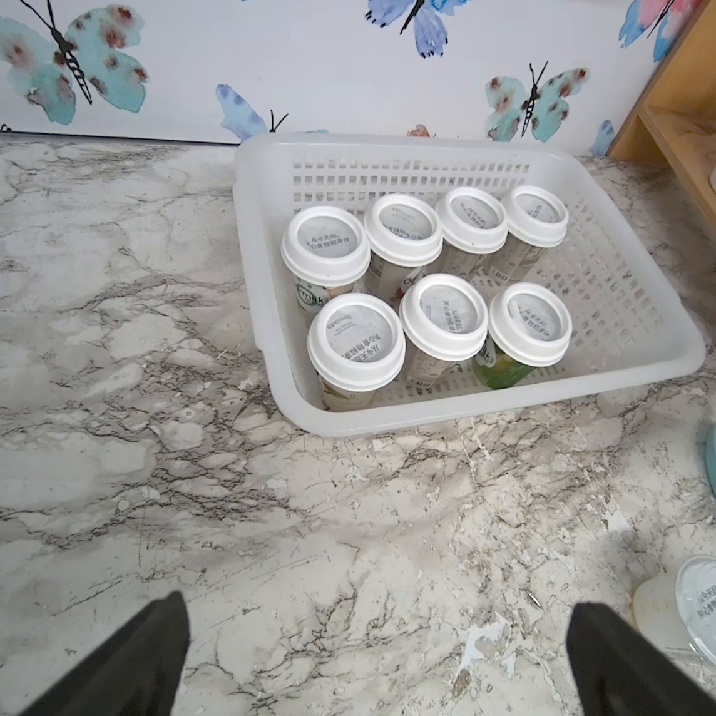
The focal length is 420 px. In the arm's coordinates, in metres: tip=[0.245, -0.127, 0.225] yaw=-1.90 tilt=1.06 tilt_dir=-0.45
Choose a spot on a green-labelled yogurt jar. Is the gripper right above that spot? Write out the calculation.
Green-labelled yogurt jar: pixel (527, 342)
Going straight down, the gripper lands at: (305, 659)
Error right in the picture ~ 0.139 m
Error up in the picture ~ 0.184 m
Picture right, in the arm's axes = (cos(yaw), sin(yaw)) = (cos(-1.90), sin(-1.90)) = (-0.323, -0.946)
Picture up, in the arm's axes = (-sin(yaw), cos(yaw)) = (0.946, -0.323)
Move = error right * picture right + error up * picture up = 0.139 * (-0.323, -0.946) + 0.184 * (0.946, -0.323) = (0.129, -0.191) m
New position = tip + move = (0.245, -0.127) + (0.129, -0.191) = (0.374, -0.318) m
Distance to move = sqrt(0.129**2 + (-0.191)**2) = 0.230 m
Lined up (within 0.02 m)? 0.230 >= 0.02, so no
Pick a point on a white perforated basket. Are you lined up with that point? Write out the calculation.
White perforated basket: pixel (635, 342)
Going straight down, the gripper lands at: (305, 659)
Error right in the picture ~ 0.257 m
Error up in the picture ~ 0.216 m
Picture right, in the arm's axes = (cos(yaw), sin(yaw)) = (cos(-1.90), sin(-1.90)) = (-0.323, -0.946)
Picture up, in the arm's axes = (-sin(yaw), cos(yaw)) = (0.946, -0.323)
Move = error right * picture right + error up * picture up = 0.257 * (-0.323, -0.946) + 0.216 * (0.946, -0.323) = (0.121, -0.313) m
New position = tip + move = (0.245, -0.127) + (0.121, -0.313) = (0.366, -0.440) m
Distance to move = sqrt(0.121**2 + (-0.313)**2) = 0.336 m
Lined up (within 0.02 m)? 0.336 >= 0.02, so no
